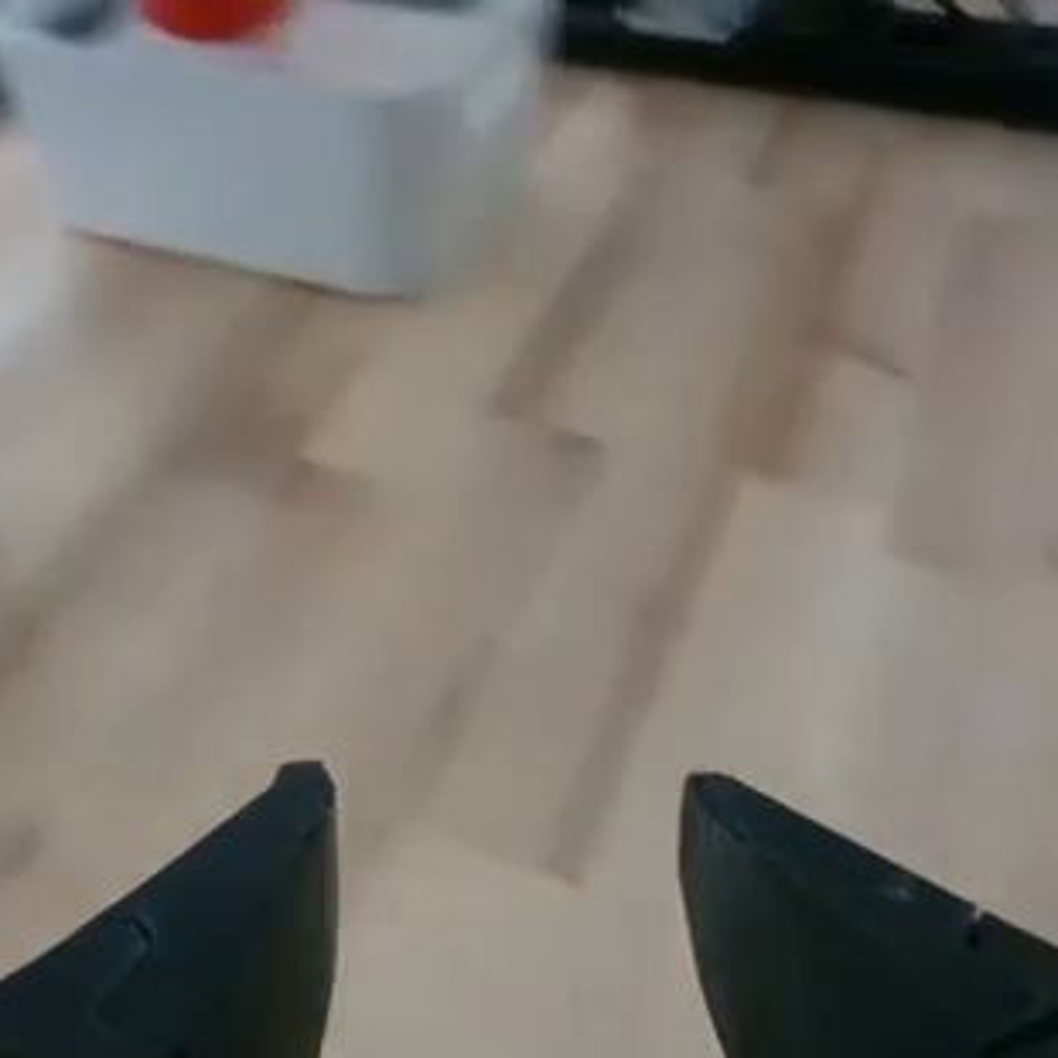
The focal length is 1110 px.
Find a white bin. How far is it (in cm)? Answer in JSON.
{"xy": [308, 155], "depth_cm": 37.7}
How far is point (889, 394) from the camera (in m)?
0.370
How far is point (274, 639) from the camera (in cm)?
31.0
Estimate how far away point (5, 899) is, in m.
0.260
